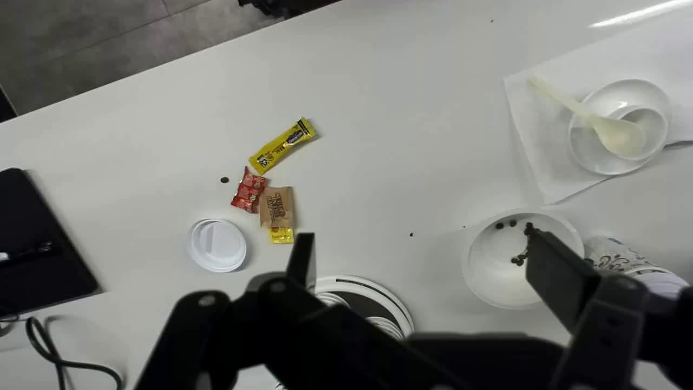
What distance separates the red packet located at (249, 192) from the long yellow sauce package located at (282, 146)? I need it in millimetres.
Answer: 88 mm
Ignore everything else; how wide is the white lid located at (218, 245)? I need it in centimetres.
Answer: 9.1 cm
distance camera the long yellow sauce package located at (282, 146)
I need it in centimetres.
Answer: 54.5 cm
